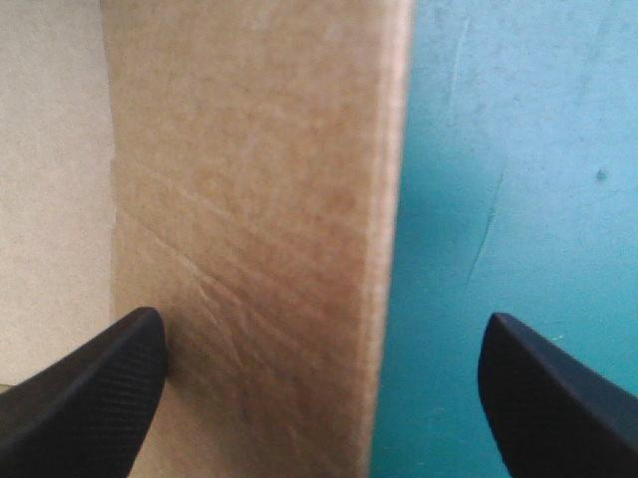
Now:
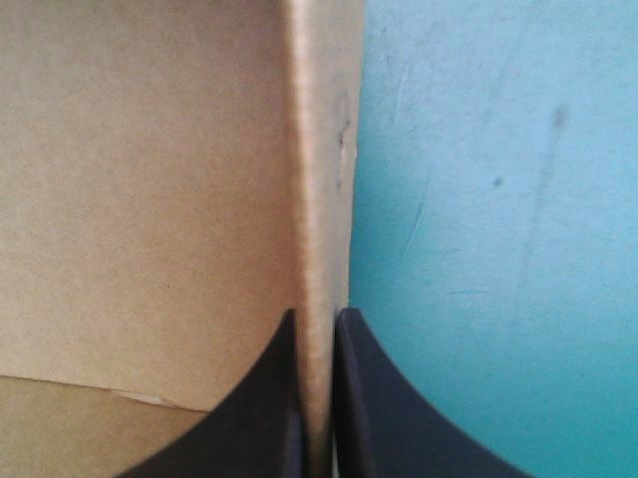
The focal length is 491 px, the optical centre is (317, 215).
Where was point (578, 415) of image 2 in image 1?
out of view
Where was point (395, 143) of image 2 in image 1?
[454, 131]
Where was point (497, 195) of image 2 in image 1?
[603, 192]
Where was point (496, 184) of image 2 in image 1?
[599, 178]
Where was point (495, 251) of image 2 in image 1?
[599, 266]
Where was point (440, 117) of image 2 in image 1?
[518, 88]
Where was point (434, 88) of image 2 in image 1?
[509, 47]
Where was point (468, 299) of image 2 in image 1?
[560, 328]
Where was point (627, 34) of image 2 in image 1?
out of view
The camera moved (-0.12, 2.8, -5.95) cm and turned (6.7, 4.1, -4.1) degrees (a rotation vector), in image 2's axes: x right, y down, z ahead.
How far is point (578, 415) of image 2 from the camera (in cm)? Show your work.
Match in image 1: out of view, so can't triangulate
Depth by eye ≈ 25.1 cm
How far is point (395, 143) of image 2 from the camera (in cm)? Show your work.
Match in image 1: (454, 131)
Lens distortion: small
Corrected for the turn = (454, 131) rotated by (-6.7, -4.1, 4.1) degrees = (419, 199)
Shift in y = 199 − 143 = 56 px
Pixels from centre = 199 − 215 = -16 px
Depth = (focal length × move down − pixels from centre × move ahead) ÷ shift = (491 × 2.8 − (-16) × (-5.95)) ÷ 56 = (1374.8 − 95.2) ÷ 56 = 1279.6 ÷ 56 = 22.8 cm
